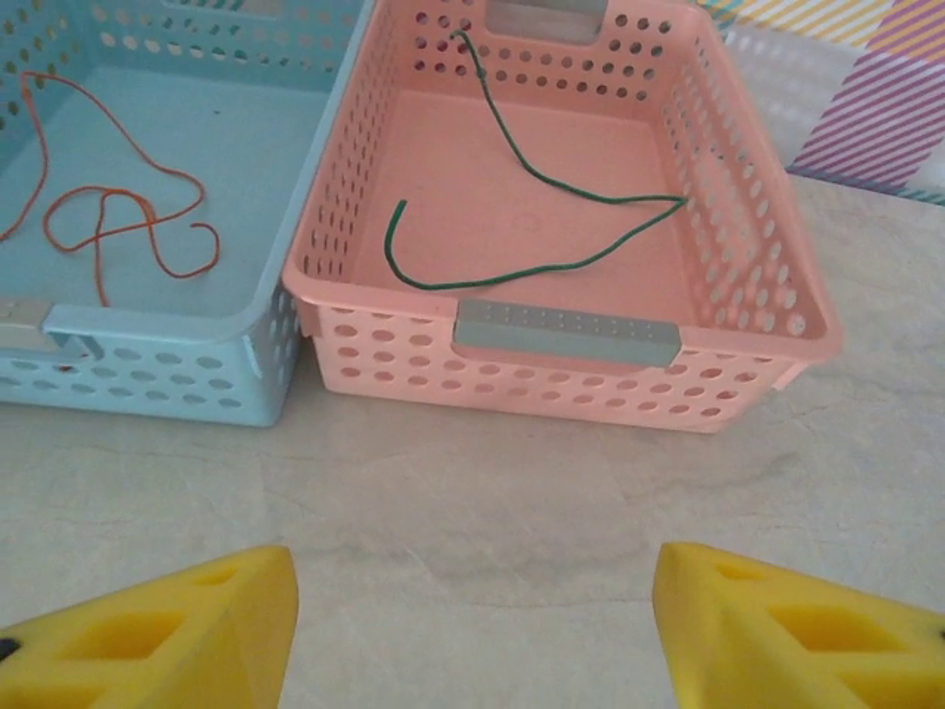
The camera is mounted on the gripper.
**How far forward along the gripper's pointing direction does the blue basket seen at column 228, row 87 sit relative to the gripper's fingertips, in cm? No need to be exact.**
Still 37 centimetres.

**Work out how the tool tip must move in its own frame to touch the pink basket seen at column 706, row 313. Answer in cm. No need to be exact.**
The gripper should go 13 centimetres right, 4 centimetres down and 22 centimetres forward.

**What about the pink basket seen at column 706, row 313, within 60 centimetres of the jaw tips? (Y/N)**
Y

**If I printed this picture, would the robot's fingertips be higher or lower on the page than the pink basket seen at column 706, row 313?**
In the picture, the robot's fingertips appear lower than the pink basket seen at column 706, row 313.

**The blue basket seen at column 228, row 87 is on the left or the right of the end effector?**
The blue basket seen at column 228, row 87? left.

